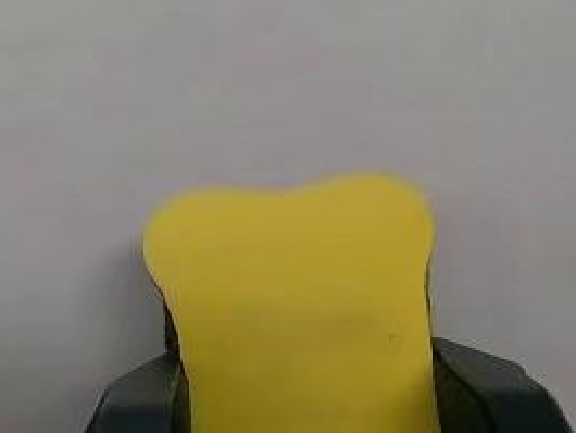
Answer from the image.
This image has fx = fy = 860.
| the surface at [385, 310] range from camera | 4 inches |
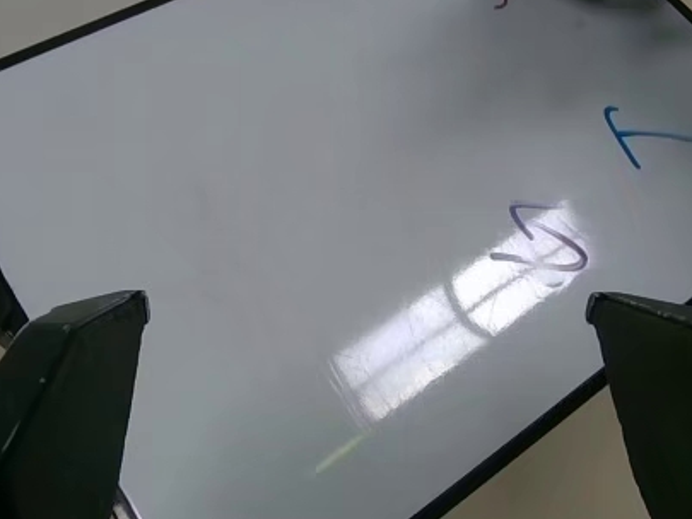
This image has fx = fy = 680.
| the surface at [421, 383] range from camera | 8 inches |
